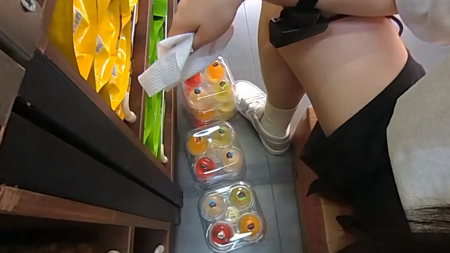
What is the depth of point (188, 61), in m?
0.311
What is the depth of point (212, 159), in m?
0.609
